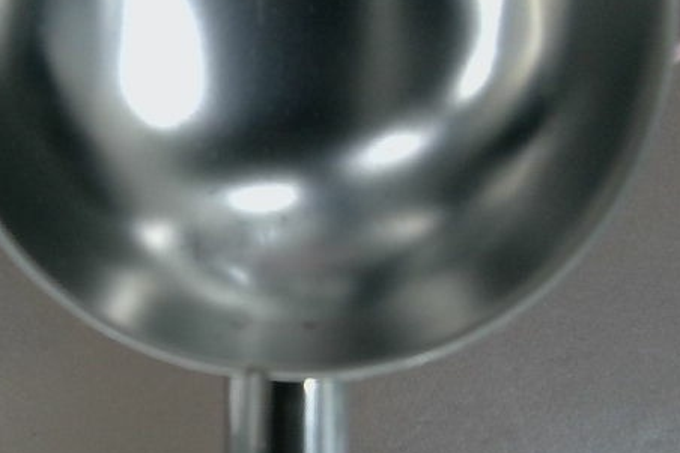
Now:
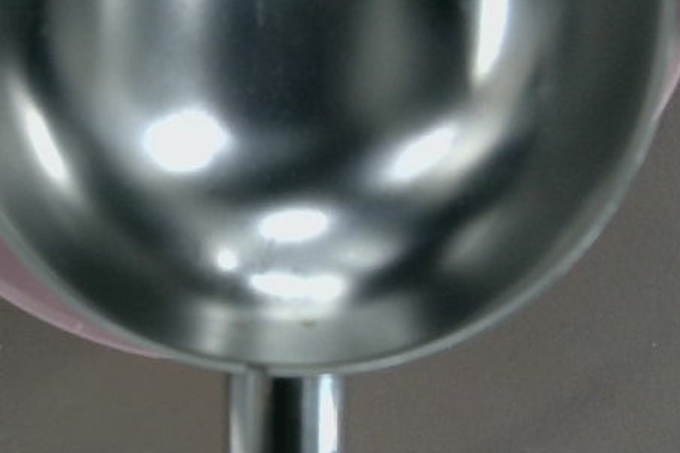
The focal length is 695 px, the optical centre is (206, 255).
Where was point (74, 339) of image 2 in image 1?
hidden
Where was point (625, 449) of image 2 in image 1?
[556, 299]
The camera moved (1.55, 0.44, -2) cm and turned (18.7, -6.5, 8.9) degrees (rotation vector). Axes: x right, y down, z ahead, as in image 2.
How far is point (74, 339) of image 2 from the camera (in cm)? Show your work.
In image 1: hidden, so can't triangulate
Estimated depth: about 25.7 cm
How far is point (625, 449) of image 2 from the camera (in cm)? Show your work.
In image 1: (556, 299)
Lens distortion: small
Without the rotation = (556, 299) rotated by (-18.7, 6.5, -8.9) degrees = (712, 480)
Disparity in x = 712 - 625 = 87 px
Pixels from centre = 712 - 206 = 506 px
Depth = (focal length * move right - pixels from centre * move ahead) / disparity = (695 * 1.55 - 506 * (-2)) / 87 = (1077.25 - (-1012)) / 87 = 2089.25 / 87 = 24.0 cm
